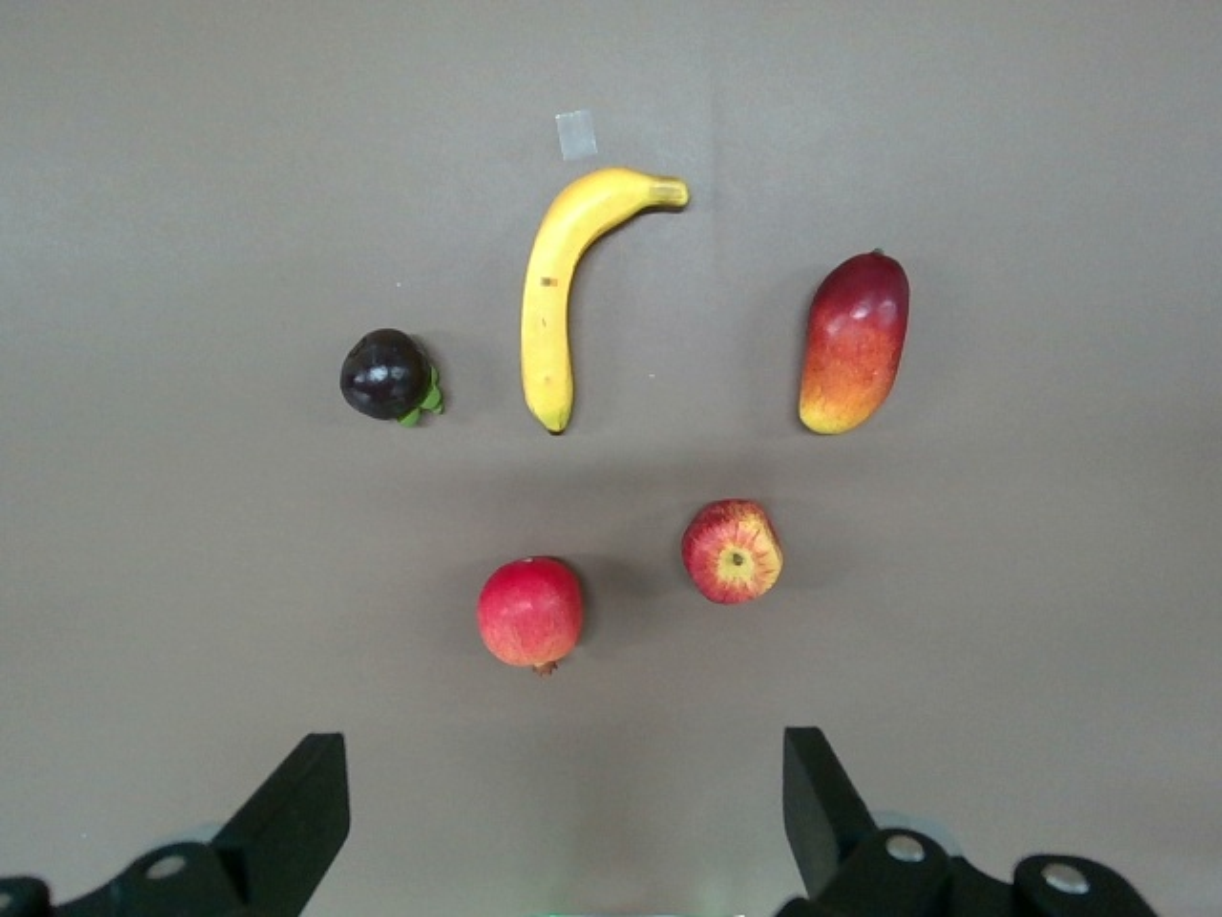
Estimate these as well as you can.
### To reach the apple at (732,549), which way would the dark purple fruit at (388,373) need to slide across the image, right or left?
Right.

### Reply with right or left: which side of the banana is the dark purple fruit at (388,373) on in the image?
Left.

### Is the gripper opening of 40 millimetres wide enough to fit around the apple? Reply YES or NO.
NO.

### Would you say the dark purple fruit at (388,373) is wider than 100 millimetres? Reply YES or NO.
NO.

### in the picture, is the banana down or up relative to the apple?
Up.

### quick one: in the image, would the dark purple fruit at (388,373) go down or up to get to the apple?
Down.

